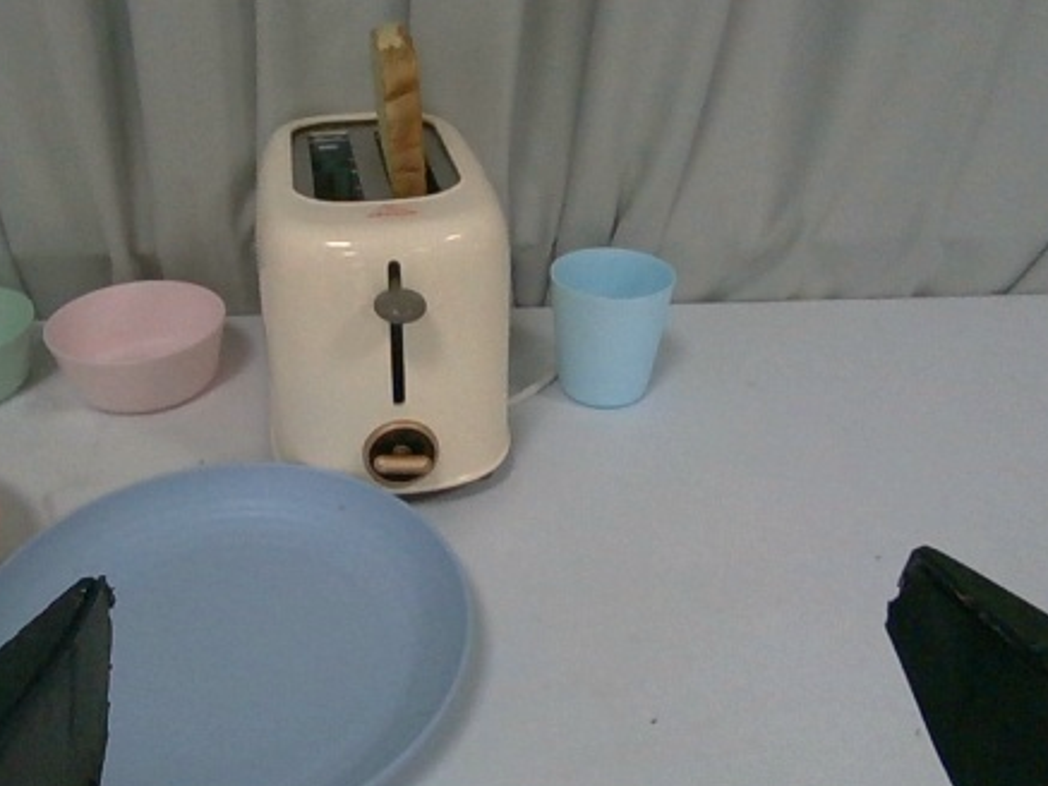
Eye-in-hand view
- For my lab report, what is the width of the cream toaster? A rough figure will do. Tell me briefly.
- Just about 13 cm.
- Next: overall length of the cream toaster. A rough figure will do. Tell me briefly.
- I'd guess 18 cm.
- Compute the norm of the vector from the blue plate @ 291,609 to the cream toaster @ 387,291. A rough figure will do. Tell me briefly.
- Straight line: 16 cm.
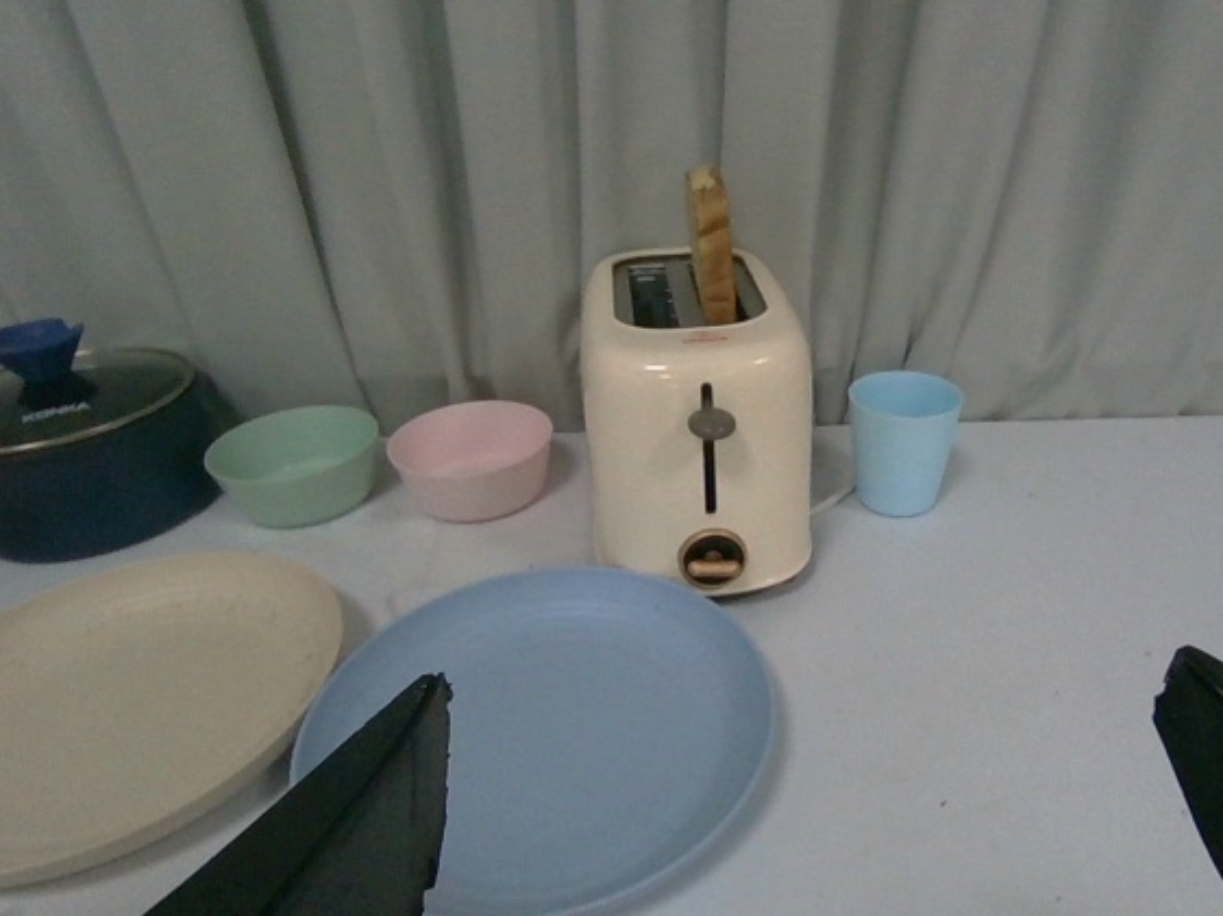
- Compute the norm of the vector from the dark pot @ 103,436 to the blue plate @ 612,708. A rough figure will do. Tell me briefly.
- Straight line: 39 cm.
